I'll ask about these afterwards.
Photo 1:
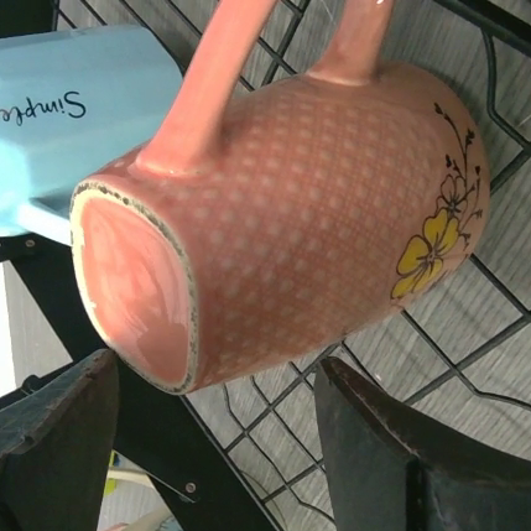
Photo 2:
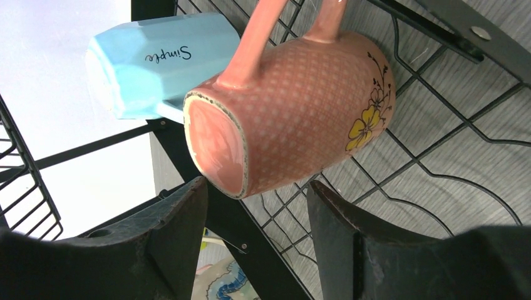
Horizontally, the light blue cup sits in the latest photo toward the left.
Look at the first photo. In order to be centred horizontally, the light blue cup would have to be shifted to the right.
